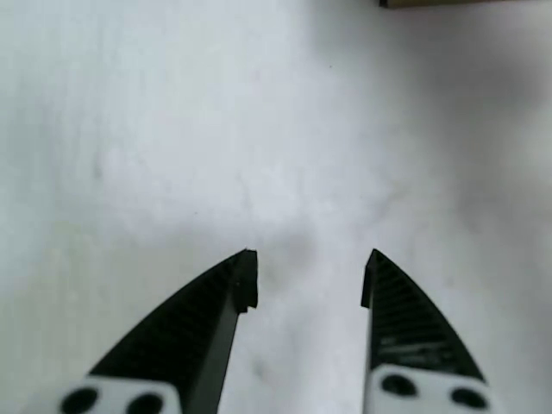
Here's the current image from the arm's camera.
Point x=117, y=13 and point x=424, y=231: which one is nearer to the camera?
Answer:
point x=424, y=231
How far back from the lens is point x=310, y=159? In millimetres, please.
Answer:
around 163 mm
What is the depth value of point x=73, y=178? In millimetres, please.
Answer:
around 168 mm
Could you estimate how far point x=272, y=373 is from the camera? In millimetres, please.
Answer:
around 148 mm
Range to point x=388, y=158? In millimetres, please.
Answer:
around 161 mm
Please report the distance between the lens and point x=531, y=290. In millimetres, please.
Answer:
around 148 mm
